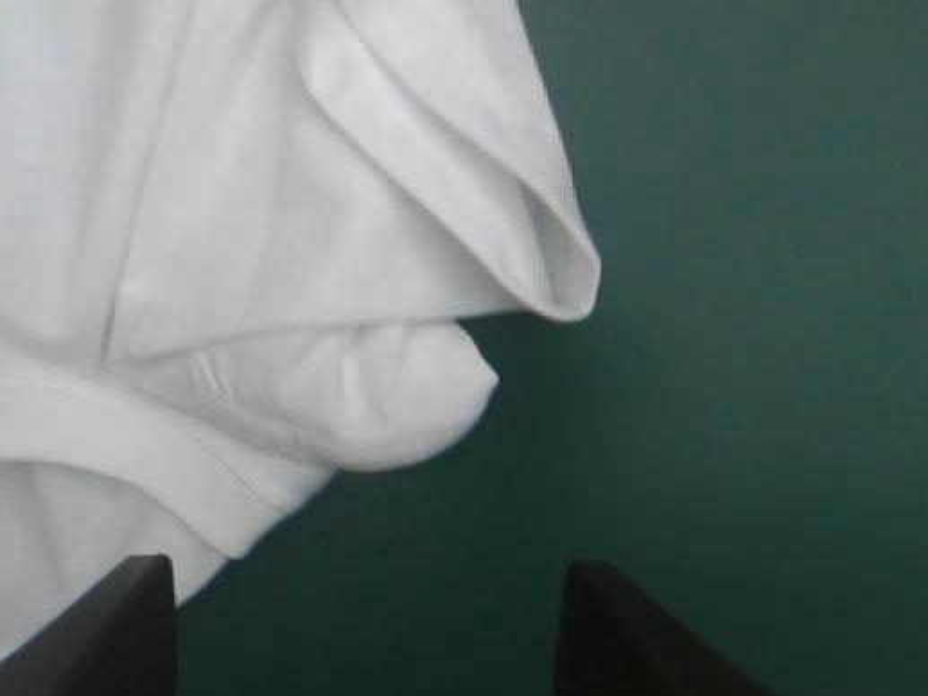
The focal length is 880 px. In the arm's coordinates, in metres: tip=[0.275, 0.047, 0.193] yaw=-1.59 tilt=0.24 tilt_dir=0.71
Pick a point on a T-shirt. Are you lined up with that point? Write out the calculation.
T-shirt: at (377, 393)
Spot straight below the gripper: (431, 430)
Error right in the picture ~ -0.015 m
Error up in the picture ~ 0.010 m
Picture right, in the arm's axes = (cos(yaw), sin(yaw)) = (cos(-1.59), sin(-1.59)) = (-0.019, -1.000)
Picture up, in the arm's axes = (-sin(yaw), cos(yaw)) = (1.000, -0.019)
Move = error right * picture right + error up * picture up = -0.015 * (-0.019, -1.000) + 0.010 * (1.000, -0.019) = (0.010, 0.015) m
New position = tip + move = (0.275, 0.047) + (0.010, 0.015) = (0.285, 0.062) m
Distance to move = sqrt(0.010**2 + 0.015**2) = 0.018 m
Lined up (within 0.02 m)? 0.018 < 0.02, so yes
